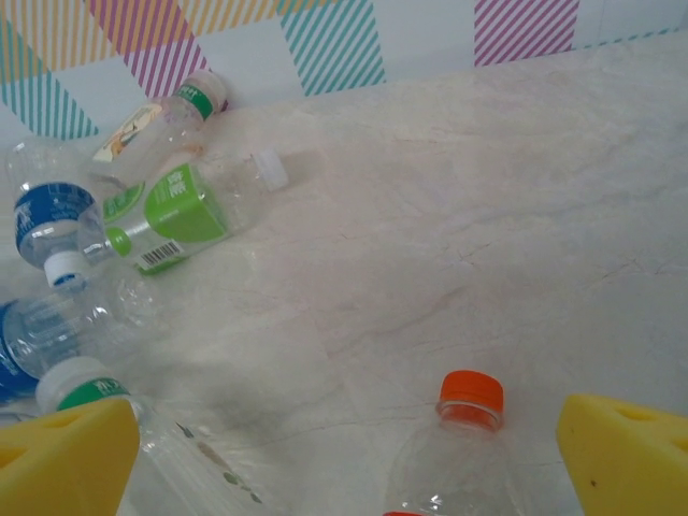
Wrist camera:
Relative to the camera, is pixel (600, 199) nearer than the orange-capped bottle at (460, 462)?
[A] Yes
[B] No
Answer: [B] No
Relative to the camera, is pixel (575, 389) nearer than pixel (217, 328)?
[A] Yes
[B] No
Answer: [A] Yes
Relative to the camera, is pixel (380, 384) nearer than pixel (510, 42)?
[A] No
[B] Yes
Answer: [B] Yes
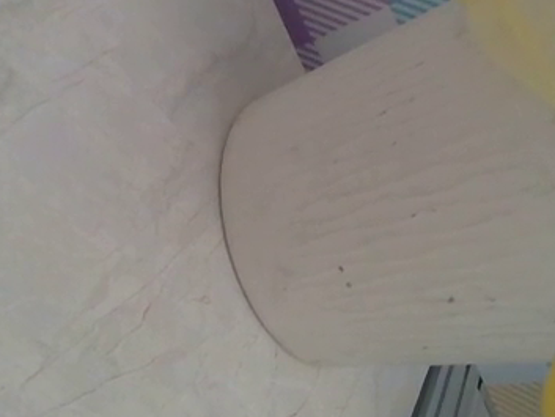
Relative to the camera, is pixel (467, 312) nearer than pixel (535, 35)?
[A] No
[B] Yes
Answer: [A] No
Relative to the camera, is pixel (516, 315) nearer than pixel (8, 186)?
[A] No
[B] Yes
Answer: [A] No
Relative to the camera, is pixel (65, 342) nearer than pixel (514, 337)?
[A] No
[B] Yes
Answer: [B] Yes
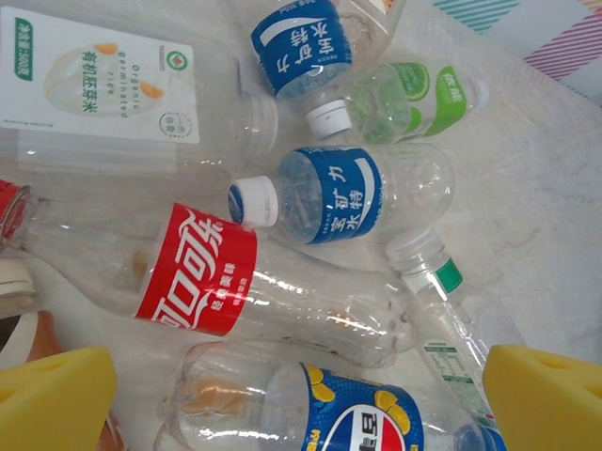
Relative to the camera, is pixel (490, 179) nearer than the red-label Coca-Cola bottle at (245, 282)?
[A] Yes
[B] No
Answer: [B] No
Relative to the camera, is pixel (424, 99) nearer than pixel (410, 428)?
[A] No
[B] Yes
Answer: [A] No
